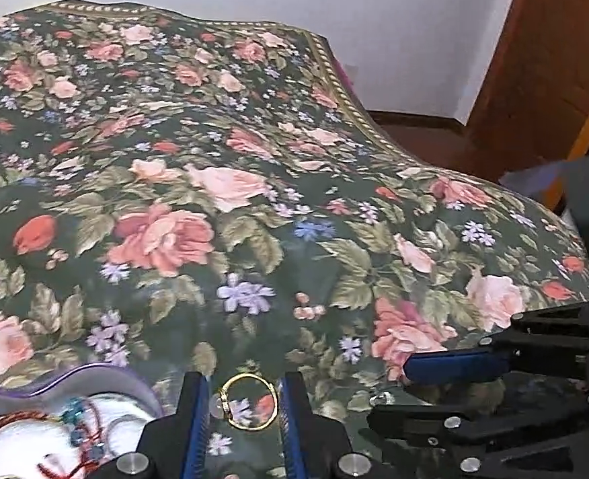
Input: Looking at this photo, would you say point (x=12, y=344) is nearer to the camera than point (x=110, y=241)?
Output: yes
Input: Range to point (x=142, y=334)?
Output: ~19.2 cm
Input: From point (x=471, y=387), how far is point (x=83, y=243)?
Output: ~24.1 cm
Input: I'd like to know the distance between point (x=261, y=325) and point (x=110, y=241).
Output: ~9.6 cm
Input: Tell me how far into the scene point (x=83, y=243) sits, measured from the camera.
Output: ~21.2 cm
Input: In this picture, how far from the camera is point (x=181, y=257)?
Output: ~22.0 cm
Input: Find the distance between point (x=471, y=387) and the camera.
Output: ~21.9 cm
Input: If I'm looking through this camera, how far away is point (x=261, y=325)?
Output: ~21.1 cm
